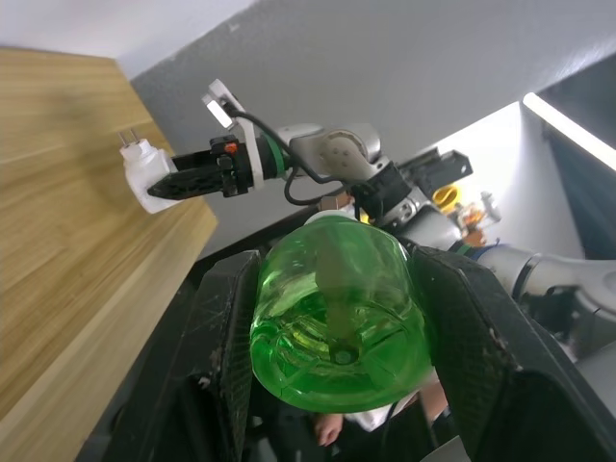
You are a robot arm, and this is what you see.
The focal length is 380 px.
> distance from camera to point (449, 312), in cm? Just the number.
7.6
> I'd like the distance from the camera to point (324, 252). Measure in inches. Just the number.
3.6
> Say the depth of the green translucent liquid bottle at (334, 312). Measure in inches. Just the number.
3.3
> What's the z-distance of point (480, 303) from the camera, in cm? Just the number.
6.7
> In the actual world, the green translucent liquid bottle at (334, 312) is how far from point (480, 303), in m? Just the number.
0.030
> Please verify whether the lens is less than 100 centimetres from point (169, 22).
yes
